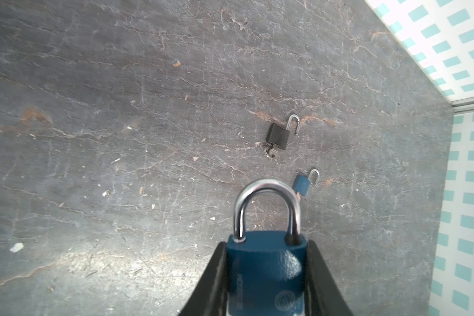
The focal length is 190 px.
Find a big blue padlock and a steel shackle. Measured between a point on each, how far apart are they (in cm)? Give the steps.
Big blue padlock: pixel (268, 254), depth: about 7.9 cm
Steel shackle: pixel (264, 185), depth: about 8.5 cm
Difference in the image plane: about 2.6 cm
Depth difference = 8.5 - 7.9 = 0.6 cm
Total distance = sqrt(difference in the image plane^2 + depth difference^2) = sqrt(2.6^2 + 0.6^2) = 2.7 cm
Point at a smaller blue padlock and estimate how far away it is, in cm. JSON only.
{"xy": [301, 183], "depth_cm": 30.0}
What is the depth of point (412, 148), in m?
0.466
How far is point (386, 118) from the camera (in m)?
0.424
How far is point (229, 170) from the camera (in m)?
0.258
